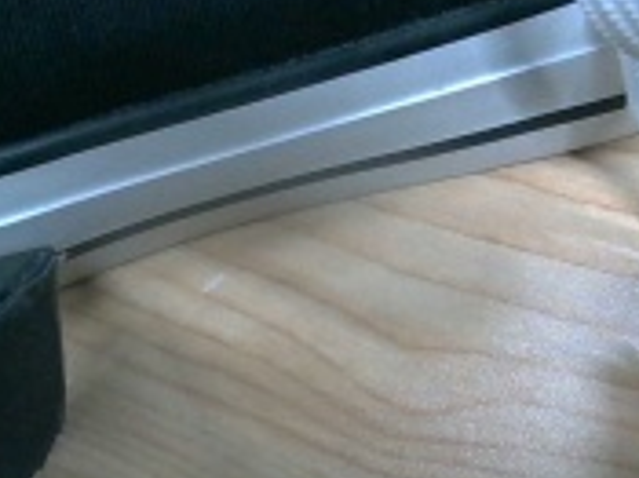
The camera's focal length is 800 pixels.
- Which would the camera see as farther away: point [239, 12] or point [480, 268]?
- point [480, 268]
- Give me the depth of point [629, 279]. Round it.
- 11cm
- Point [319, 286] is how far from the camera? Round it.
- 11cm
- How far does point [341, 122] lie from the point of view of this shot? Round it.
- 10cm
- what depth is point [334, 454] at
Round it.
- 10cm
